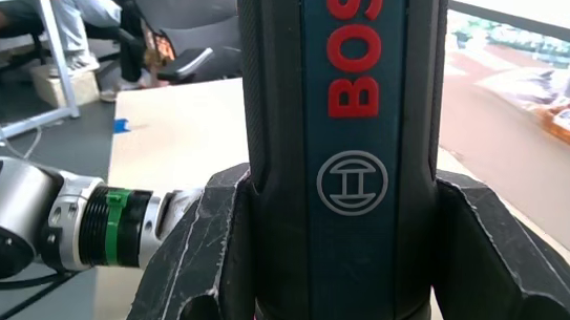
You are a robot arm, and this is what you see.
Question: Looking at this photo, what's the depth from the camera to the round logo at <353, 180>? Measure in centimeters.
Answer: 6.7 cm

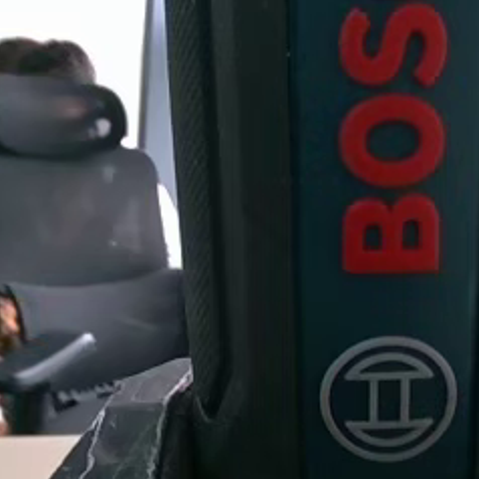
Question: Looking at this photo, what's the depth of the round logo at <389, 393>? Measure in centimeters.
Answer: 6.7 cm

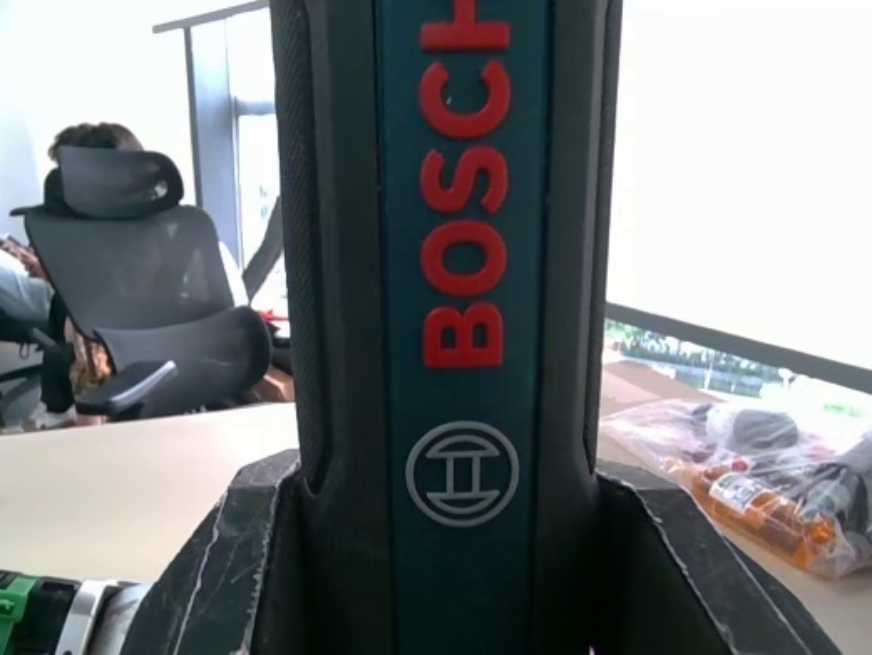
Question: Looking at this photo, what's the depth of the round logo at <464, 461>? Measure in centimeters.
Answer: 6.6 cm

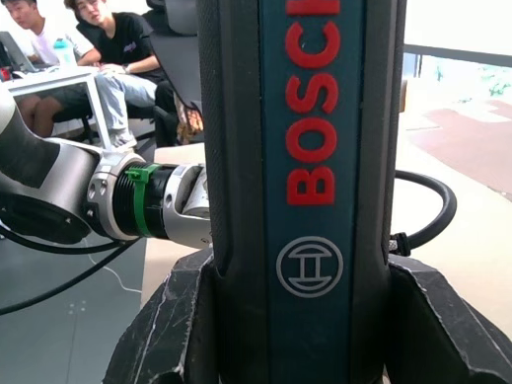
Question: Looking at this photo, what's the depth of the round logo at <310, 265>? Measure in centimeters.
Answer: 6.5 cm

